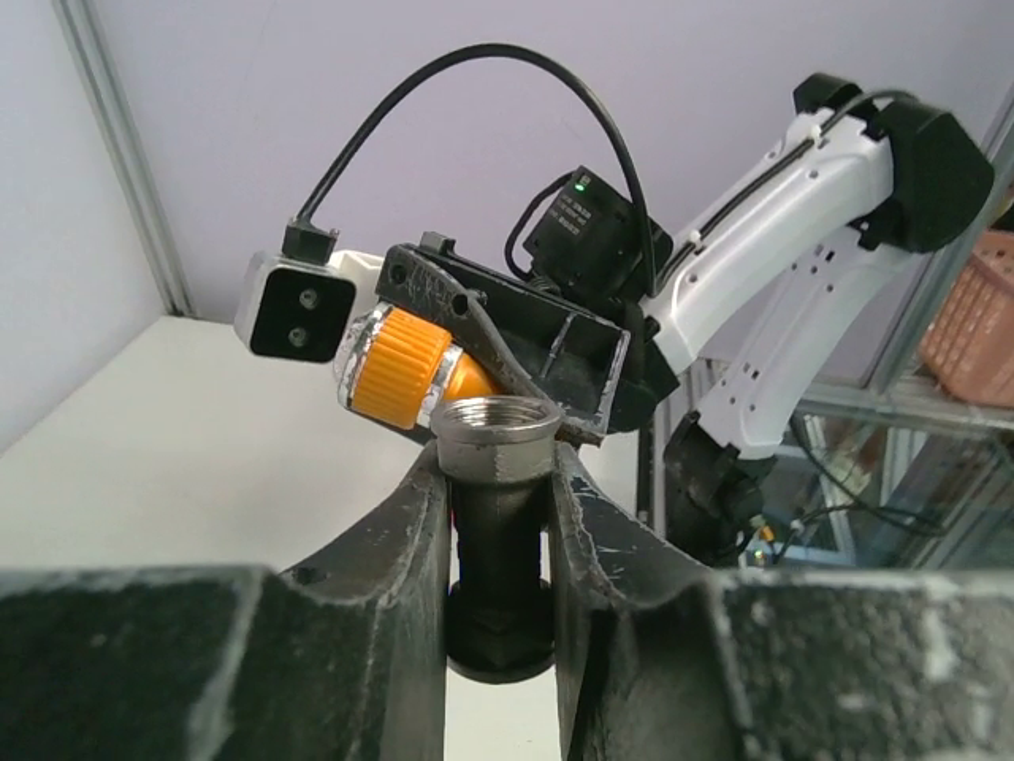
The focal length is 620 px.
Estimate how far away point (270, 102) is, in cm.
74.7
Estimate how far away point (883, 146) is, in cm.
36.3
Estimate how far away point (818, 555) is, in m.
0.68
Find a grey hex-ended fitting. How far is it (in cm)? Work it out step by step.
Location: (495, 439)
Edges: (438, 440), (553, 440)
Size in pixels = 553 − 438 = 115 px
Actual size ≈ 2.3 cm
Depth = focal length × actual size ÷ size in pixels = 620 × 2.3 ÷ 115 = 12.4 cm
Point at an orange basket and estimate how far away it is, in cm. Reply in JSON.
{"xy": [967, 347], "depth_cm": 78.2}
